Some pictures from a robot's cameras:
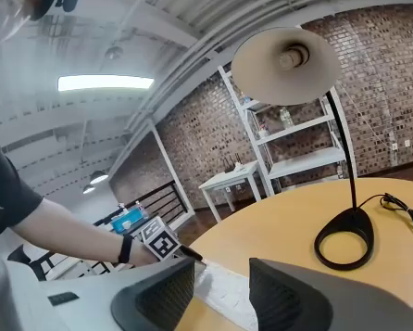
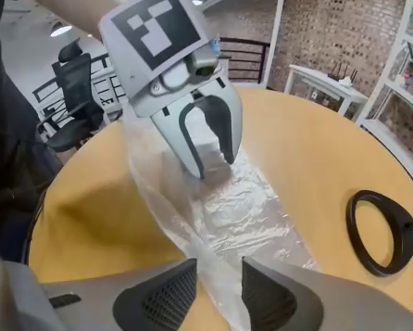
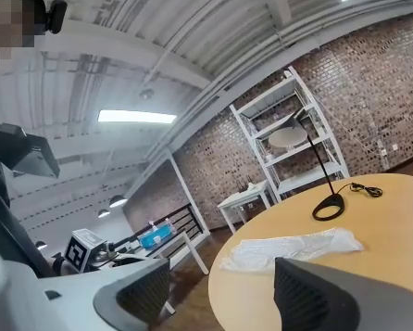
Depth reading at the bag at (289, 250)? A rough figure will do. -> 0.4 meters
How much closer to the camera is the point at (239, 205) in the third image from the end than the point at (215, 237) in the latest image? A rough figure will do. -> 0.4 meters
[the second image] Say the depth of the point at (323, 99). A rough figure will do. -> 1.5 meters
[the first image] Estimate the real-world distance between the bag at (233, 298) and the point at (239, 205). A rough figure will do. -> 2.2 meters
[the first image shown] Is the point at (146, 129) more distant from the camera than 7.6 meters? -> No
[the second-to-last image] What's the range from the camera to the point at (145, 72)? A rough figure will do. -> 0.1 meters
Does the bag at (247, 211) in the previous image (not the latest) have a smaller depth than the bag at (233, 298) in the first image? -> Yes
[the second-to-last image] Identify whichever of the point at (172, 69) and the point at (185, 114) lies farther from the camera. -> The point at (185, 114)
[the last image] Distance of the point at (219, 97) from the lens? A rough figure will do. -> 2.6 meters
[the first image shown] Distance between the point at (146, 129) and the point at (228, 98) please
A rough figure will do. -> 2.1 meters
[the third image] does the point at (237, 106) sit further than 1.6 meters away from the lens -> Yes
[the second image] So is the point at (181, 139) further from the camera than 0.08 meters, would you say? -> Yes
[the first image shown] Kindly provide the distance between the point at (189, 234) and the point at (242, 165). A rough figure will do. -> 1.5 meters
